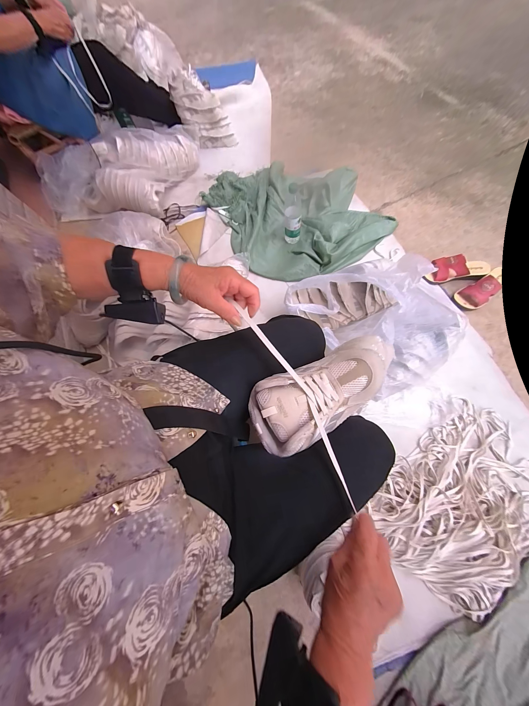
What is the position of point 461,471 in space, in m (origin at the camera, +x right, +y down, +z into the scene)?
(0.562, 0.336, 0.657)

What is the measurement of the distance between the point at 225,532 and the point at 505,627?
865mm

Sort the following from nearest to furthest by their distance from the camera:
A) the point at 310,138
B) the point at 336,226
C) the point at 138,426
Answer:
the point at 138,426
the point at 336,226
the point at 310,138

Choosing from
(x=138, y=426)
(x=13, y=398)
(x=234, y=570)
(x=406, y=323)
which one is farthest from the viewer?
(x=406, y=323)

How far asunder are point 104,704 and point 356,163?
1557 millimetres

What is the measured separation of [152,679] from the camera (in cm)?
14.7

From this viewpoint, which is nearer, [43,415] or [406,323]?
[43,415]

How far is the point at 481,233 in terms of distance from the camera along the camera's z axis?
3.090 ft

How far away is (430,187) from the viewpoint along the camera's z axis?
104.9cm

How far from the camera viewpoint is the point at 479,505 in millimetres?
617

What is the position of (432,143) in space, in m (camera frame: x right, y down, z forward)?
(0.836, -1.042, 1.150)

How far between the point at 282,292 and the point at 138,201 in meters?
0.72

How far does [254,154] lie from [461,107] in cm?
117.4

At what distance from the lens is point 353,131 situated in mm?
1179

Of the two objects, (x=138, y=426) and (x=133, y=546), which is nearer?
(x=133, y=546)

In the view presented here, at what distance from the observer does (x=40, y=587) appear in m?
0.12

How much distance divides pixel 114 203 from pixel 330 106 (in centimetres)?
125.5

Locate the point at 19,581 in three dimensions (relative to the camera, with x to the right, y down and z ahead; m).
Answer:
(-0.128, 0.119, 0.120)

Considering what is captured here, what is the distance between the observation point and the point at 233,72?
55.94 inches

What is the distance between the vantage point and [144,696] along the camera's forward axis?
5.39 inches

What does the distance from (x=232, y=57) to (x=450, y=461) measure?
2.54 m

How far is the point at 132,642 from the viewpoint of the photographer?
0.472 feet

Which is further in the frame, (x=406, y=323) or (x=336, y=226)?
(x=336, y=226)
